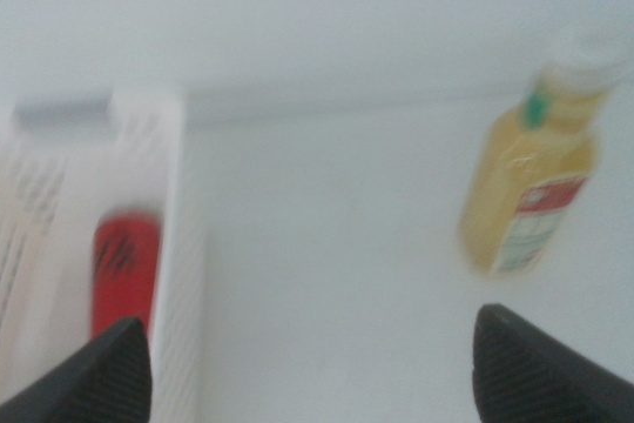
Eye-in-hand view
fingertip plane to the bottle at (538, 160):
22 cm.
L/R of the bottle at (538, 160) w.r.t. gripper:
Right.
